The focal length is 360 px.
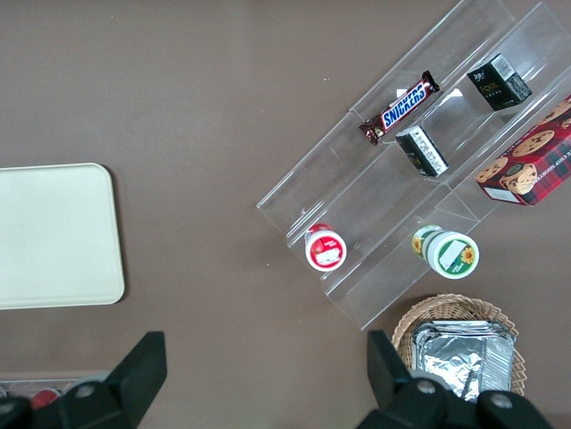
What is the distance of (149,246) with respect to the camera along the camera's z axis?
0.64m

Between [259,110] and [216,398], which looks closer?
[259,110]

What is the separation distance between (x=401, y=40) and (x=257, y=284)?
0.48 m

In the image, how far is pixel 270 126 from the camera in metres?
0.60

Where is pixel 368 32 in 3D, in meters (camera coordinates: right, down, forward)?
(0.127, -0.292, 0.580)

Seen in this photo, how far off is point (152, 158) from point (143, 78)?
0.13 m

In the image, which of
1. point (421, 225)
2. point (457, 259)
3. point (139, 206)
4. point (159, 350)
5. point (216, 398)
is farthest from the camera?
point (216, 398)

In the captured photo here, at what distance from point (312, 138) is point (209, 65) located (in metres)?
0.21

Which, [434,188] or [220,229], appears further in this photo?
[220,229]

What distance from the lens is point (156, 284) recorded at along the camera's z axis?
2.122ft

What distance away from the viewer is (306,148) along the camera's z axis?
0.61 meters

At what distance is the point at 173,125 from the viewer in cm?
60.5

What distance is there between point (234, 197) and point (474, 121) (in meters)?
0.43

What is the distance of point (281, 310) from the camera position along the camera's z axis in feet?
2.14

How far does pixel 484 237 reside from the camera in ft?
2.07

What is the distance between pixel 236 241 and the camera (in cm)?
63.4

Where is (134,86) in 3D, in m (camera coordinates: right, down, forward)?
(-0.262, -0.210, 0.596)

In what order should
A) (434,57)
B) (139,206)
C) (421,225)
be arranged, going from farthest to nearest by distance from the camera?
(139,206) > (434,57) > (421,225)

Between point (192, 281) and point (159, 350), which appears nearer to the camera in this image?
point (159, 350)

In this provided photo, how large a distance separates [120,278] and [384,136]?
515 millimetres

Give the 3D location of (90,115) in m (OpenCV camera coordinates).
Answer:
(-0.339, -0.163, 0.604)

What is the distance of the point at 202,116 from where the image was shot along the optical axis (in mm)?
601

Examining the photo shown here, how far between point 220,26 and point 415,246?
1.511ft
